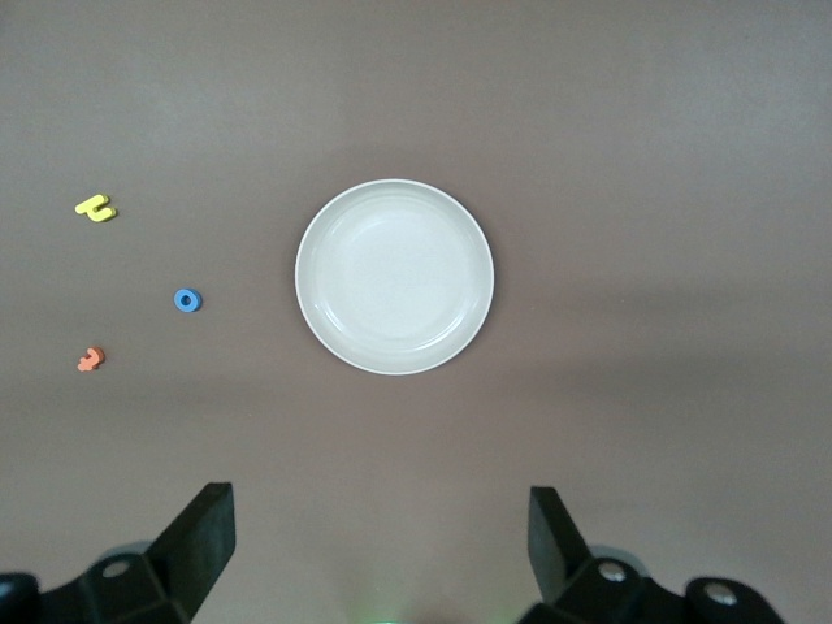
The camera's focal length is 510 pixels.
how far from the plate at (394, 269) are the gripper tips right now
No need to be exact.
About 0.37 metres.
